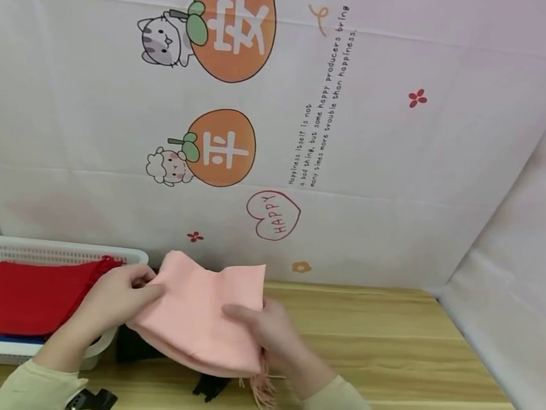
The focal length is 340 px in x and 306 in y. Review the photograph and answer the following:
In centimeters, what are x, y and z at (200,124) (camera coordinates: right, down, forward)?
(-12.4, -15.2, 57.3)

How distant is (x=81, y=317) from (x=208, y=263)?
368mm

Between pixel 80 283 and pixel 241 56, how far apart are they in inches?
20.02

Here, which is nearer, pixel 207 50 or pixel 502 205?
pixel 207 50

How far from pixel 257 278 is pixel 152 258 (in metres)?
0.30

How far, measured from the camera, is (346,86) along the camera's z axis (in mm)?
565

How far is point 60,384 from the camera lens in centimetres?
36.6

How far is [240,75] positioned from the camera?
0.54 meters

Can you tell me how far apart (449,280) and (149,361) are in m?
0.70

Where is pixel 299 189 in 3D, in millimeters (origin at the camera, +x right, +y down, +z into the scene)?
(51, -34, 667)

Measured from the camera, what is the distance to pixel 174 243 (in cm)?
71.9

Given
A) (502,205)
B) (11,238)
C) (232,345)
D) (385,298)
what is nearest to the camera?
(232,345)

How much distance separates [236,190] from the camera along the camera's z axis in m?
0.66

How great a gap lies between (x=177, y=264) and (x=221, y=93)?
326mm

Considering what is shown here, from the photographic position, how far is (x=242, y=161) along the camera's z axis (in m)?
0.62

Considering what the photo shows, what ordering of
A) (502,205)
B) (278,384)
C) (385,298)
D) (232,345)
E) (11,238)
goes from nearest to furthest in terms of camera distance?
(232,345) → (278,384) → (11,238) → (502,205) → (385,298)

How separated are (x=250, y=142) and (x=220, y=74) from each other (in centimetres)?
13.2

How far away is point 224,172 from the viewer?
0.63 meters

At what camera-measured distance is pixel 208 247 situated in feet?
2.42

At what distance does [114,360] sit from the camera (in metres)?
0.56

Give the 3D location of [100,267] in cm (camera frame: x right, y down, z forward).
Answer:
(-32.2, 13.0, 61.5)

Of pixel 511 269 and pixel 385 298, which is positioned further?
pixel 385 298

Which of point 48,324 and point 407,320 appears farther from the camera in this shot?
point 407,320
